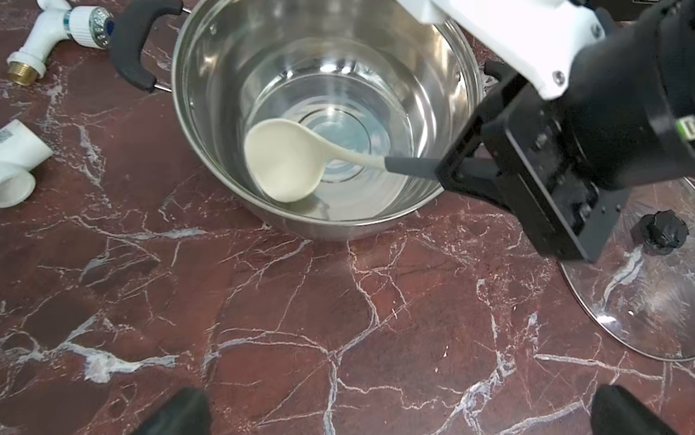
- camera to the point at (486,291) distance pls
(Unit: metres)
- ~0.411 m
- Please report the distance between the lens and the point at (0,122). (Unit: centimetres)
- ~42.0 cm
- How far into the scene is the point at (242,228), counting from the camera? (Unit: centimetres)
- ~40.9 cm
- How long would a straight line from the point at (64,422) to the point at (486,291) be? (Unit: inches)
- ~14.5 in
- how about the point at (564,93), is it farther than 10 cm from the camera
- Yes
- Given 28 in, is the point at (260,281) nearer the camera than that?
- Yes
